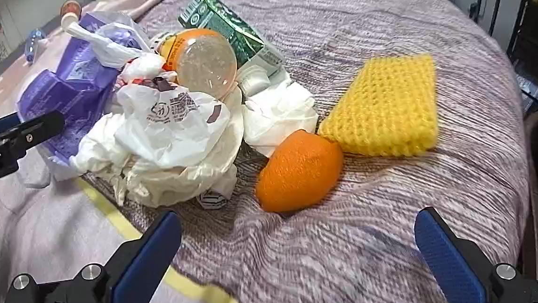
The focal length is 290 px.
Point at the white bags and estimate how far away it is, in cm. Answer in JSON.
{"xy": [175, 138], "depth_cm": 16.0}
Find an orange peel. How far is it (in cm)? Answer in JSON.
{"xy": [300, 171], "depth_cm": 19.1}
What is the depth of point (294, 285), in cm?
11.8
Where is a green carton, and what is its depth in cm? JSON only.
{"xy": [232, 29], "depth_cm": 25.5}
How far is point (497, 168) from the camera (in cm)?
15.6
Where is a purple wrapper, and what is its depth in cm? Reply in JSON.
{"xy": [71, 90], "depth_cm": 17.7}
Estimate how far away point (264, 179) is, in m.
0.197
